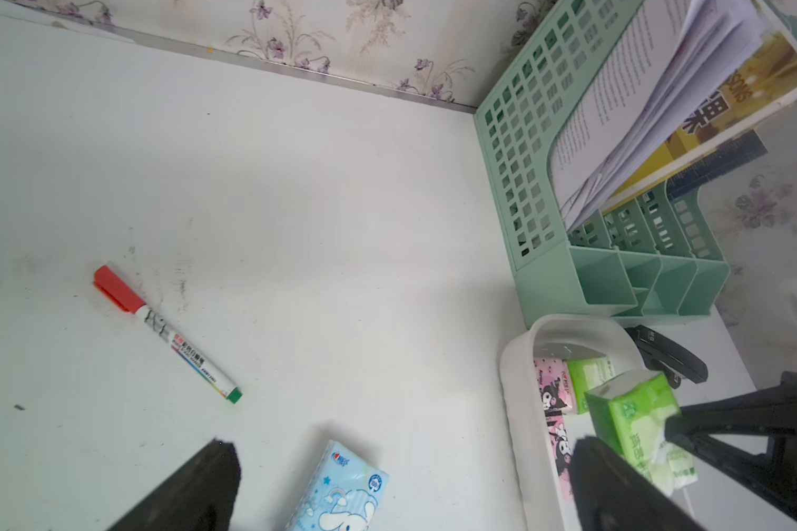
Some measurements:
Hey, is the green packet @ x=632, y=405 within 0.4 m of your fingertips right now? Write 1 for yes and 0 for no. 1
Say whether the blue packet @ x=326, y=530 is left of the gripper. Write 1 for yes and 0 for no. 1
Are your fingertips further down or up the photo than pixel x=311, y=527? The fingertips are further up in the photo.
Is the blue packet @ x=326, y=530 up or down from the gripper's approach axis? In the tool frame, pointing straight at the blue packet @ x=326, y=530 requires the gripper to move down.
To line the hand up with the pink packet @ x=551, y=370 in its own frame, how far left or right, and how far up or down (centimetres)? In the gripper's frame, pointing the fingers straight at the pink packet @ x=551, y=370 calls for a shift of 15.5 cm right and 18.6 cm down.
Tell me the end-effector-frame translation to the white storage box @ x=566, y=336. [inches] Go 7.1 in right, 6.7 in down and 10.1 in forward.
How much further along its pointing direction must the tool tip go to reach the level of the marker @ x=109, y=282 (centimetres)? About 17.3 cm.
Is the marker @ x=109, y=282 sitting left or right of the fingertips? Easy: left.
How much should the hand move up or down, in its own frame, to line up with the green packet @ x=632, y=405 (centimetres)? In gripper coordinates, the vertical correction needed to align with the green packet @ x=632, y=405 is 10.2 cm down.
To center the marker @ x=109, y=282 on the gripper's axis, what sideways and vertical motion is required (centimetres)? The sideways and vertical offset from the gripper's axis to the marker @ x=109, y=282 is 22.9 cm left and 5.3 cm down.
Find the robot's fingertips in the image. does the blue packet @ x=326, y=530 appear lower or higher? The blue packet @ x=326, y=530 is lower in the image.
